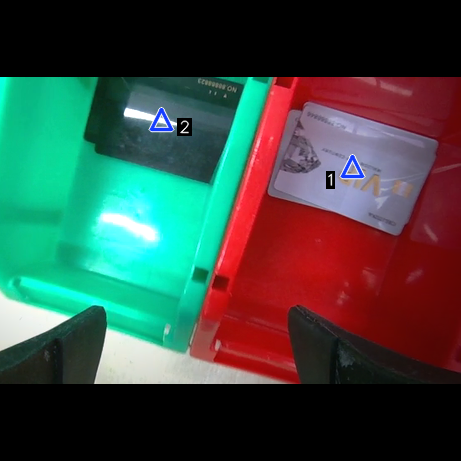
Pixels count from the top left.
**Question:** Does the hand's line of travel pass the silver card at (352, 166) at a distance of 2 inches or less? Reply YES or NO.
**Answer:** NO.

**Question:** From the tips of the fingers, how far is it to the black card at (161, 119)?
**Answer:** 5.3 inches.

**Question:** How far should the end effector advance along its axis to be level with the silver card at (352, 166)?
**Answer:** 4.0 inches.

